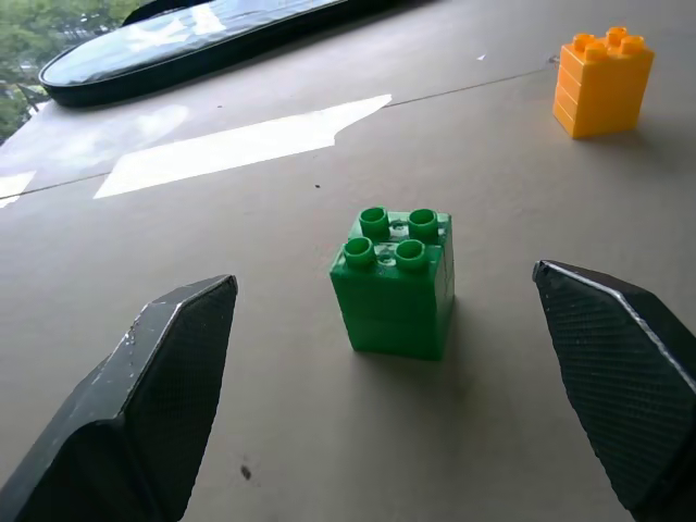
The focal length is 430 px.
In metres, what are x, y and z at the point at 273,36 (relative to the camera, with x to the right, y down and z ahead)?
(-0.074, -0.227, 0.427)

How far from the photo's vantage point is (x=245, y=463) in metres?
0.118

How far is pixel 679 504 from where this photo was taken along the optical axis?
61 mm

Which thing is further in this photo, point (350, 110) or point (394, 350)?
point (350, 110)

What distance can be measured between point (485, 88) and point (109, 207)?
0.808 feet

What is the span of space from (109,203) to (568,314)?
264mm

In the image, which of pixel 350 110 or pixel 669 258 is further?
pixel 350 110

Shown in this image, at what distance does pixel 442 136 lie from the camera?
0.782 feet

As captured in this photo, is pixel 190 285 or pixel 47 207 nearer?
pixel 190 285

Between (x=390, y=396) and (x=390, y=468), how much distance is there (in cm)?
2.1

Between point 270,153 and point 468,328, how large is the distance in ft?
0.582

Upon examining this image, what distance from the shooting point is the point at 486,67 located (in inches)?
11.71

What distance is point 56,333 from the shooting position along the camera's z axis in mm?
180

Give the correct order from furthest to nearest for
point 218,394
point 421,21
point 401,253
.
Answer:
point 421,21 → point 401,253 → point 218,394

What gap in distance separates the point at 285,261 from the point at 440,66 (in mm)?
219

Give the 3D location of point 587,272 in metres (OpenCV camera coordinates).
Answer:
(0.050, 0.002, 0.088)

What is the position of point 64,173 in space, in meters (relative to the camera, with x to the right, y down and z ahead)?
(-0.210, -0.066, 0.315)

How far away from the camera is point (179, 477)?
0.070m

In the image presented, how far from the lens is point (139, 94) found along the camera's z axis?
1.392 feet

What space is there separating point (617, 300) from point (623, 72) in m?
0.176

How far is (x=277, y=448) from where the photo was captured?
4.75 inches

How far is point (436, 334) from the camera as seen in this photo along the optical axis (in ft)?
0.414

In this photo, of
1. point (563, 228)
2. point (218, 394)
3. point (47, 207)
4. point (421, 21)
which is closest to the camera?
point (218, 394)
